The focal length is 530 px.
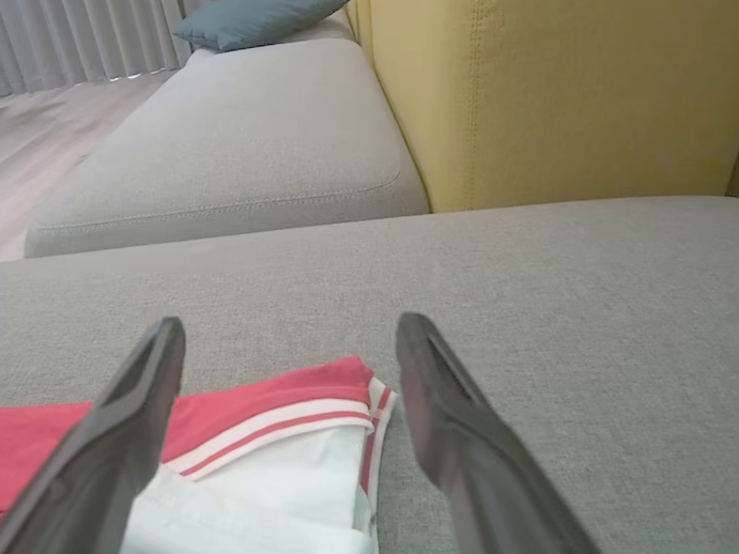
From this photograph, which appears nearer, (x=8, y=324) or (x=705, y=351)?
(x=705, y=351)

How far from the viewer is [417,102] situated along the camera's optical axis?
756 mm

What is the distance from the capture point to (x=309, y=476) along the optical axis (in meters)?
0.231

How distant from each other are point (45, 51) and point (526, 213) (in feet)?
13.238

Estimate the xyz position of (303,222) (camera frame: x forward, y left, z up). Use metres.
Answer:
(0.664, 0.085, 0.068)

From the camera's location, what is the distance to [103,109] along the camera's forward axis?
8.864 feet

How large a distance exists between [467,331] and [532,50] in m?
0.331

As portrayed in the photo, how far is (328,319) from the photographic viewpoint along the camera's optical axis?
1.154 feet

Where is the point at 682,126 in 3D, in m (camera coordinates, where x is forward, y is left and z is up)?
(0.588, -0.314, 0.152)

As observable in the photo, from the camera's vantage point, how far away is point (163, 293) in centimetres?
39.6

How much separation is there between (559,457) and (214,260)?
304 mm

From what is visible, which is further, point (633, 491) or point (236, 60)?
point (236, 60)

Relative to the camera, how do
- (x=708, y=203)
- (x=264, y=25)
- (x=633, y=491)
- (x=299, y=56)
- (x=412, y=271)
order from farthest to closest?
(x=264, y=25) → (x=299, y=56) → (x=708, y=203) → (x=412, y=271) → (x=633, y=491)

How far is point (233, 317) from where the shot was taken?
36.0cm

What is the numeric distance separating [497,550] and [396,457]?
0.202 m

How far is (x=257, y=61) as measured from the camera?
133.0cm

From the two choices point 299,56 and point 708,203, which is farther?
point 299,56

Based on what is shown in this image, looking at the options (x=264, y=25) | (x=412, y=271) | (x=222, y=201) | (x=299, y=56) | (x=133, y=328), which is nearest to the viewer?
(x=133, y=328)

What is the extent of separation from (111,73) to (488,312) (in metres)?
3.953

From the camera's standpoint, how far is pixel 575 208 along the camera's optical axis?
19.91 inches

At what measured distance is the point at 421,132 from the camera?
73.5 centimetres

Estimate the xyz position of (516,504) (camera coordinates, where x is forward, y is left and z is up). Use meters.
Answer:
(0.071, -0.019, -0.029)

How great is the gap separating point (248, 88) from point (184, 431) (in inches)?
37.17
